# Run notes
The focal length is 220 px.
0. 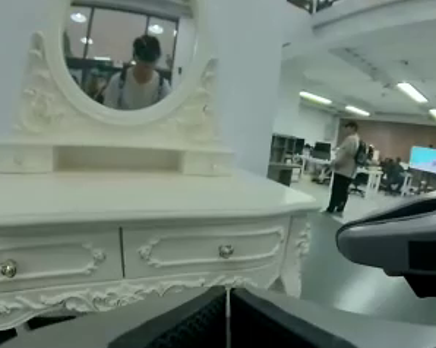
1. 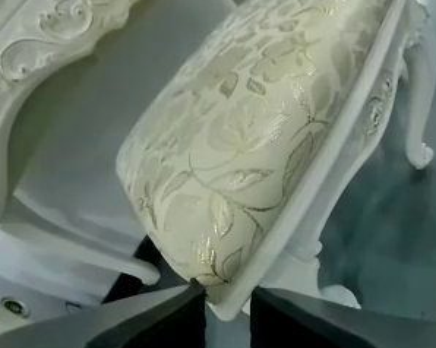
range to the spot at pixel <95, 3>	174 mm
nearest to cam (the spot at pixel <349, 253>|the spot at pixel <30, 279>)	the spot at pixel <349, 253>
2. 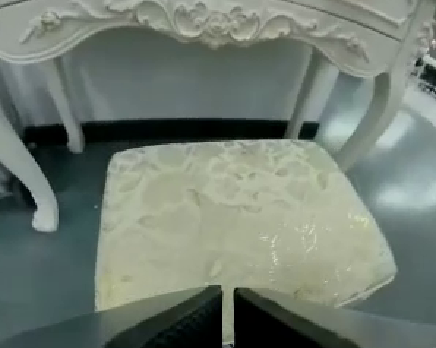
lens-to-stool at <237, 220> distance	234 mm
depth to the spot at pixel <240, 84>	828 mm
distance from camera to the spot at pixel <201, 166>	280 mm
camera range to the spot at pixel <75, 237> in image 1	555 mm
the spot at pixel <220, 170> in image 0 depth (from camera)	697 mm
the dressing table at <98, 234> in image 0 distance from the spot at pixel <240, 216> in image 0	262 mm
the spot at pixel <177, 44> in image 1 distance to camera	611 mm
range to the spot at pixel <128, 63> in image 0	644 mm
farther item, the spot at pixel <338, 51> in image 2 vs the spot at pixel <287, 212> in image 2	the spot at pixel <338, 51> in image 2
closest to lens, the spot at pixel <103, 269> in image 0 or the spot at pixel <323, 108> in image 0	the spot at pixel <103, 269> in image 0
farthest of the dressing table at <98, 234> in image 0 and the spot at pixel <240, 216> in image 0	the spot at pixel <240, 216> in image 0
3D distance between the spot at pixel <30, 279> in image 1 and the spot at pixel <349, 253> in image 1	868 mm
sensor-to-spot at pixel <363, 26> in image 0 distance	1880 mm
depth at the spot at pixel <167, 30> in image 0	666 mm
